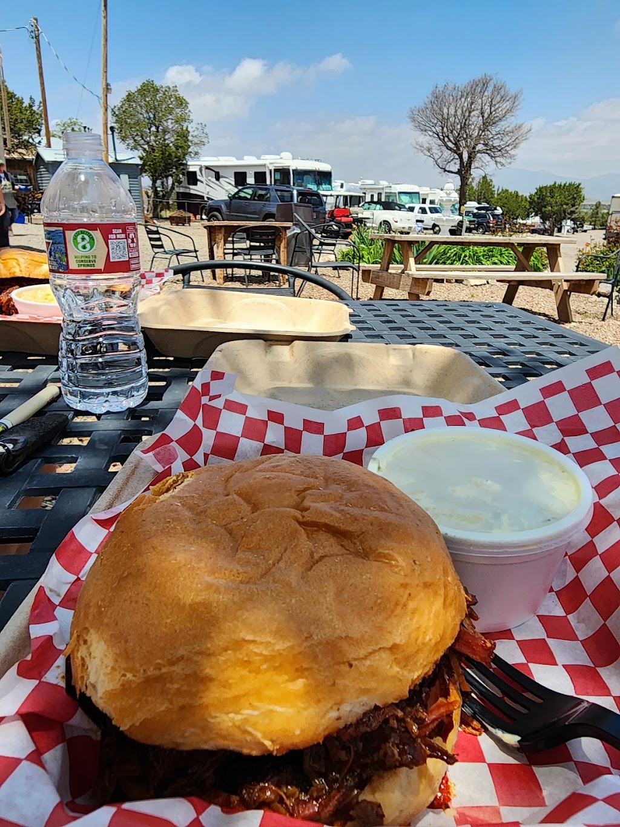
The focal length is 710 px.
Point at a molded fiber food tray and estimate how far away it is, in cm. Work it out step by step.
Location: (350, 371)
Endpoints: (209, 366), (499, 384)
Apparent span = √((499 - 209)² + (384 - 366)²) = 291 px
Physical span ≈ 16.0 cm
Distance = focal length · physical span / apparent span = 710 · 16.0 / 291 = 39.0 cm
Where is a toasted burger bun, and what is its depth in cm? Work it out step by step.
Location: (264, 607)
Endpoints: (72, 650), (449, 561)
Apparent span = √((449 - 72)² + (650 - 561)²) = 387 px
Physical span ≈ 11.3 cm
Distance = focal length · physical span / apparent span = 710 · 11.3 / 387 = 20.7 cm
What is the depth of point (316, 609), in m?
0.204
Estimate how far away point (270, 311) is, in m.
0.464
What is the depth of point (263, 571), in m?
0.211
